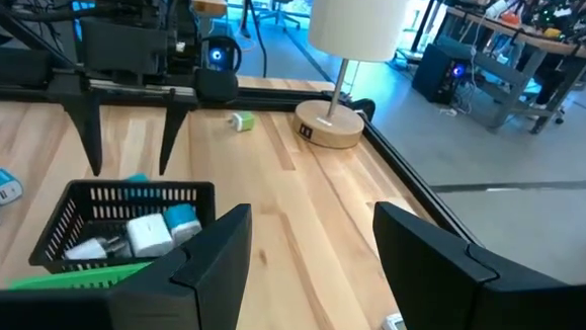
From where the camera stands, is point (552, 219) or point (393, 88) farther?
point (393, 88)

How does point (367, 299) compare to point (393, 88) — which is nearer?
point (367, 299)

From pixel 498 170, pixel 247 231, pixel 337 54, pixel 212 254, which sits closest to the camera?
pixel 212 254

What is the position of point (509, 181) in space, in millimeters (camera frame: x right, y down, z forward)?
(1555, 120, 2372)

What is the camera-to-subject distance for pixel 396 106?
10.275ft

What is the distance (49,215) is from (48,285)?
0.471 ft

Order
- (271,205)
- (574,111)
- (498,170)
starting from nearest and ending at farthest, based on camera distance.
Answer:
(271,205) → (498,170) → (574,111)

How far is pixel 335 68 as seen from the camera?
142.81 inches

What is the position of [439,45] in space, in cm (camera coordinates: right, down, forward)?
(148.1, -121.1, 333.4)

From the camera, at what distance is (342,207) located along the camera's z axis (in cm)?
49.0

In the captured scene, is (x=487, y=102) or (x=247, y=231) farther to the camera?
(x=487, y=102)

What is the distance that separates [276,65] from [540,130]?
8.878 ft

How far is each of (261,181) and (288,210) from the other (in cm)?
6.8

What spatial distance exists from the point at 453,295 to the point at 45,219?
440mm

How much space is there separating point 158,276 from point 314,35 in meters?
0.541

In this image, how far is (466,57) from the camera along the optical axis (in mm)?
3184

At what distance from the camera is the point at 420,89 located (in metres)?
3.466

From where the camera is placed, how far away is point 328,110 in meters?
0.671

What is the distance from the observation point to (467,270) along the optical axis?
63 mm

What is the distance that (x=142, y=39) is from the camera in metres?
0.229

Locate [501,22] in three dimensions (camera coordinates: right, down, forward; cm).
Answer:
(194.1, -132.4, 306.9)

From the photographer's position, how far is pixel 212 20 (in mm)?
1547

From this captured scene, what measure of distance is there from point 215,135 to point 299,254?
0.283m
